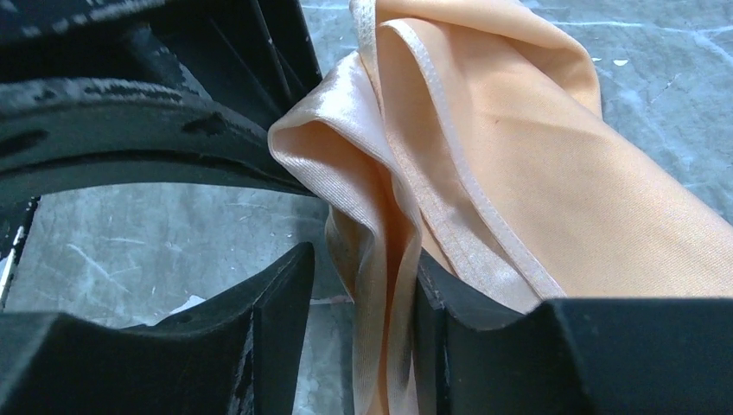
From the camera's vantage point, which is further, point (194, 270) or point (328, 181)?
point (194, 270)

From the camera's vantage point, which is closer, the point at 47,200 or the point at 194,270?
the point at 194,270

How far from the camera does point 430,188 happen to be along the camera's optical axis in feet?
0.503

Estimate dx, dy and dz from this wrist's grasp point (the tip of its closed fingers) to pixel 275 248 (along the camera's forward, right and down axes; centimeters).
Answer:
(2.8, -4.0, 0.2)

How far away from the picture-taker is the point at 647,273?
5.14 inches

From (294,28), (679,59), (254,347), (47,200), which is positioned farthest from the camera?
(47,200)

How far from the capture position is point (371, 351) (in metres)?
0.128

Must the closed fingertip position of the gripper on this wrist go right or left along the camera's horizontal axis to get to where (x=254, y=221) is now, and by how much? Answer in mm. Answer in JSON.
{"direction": "left", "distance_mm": 53}

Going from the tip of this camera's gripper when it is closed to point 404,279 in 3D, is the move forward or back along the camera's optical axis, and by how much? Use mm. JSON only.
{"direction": "back", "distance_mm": 34}

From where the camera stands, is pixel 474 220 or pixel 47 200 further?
pixel 47 200

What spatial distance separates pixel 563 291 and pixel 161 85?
140 mm

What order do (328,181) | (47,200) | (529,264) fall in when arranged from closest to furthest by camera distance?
1. (328,181)
2. (529,264)
3. (47,200)

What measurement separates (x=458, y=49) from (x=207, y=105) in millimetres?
119

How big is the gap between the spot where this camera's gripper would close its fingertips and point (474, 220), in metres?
0.048

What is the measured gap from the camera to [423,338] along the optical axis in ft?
0.288

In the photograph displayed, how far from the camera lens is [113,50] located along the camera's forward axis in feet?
0.221

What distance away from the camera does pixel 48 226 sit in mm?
211

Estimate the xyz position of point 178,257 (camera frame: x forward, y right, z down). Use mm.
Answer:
(186, -97, 26)

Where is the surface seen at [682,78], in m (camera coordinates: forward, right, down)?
(0.166, 0.138, -0.057)

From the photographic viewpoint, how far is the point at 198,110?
7.3 cm

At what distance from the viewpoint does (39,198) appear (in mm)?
221

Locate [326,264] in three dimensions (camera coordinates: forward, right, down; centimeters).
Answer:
(16.9, -2.1, 2.7)

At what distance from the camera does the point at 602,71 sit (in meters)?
0.175

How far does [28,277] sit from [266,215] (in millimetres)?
139

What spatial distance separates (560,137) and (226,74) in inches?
4.91

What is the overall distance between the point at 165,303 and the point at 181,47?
133mm
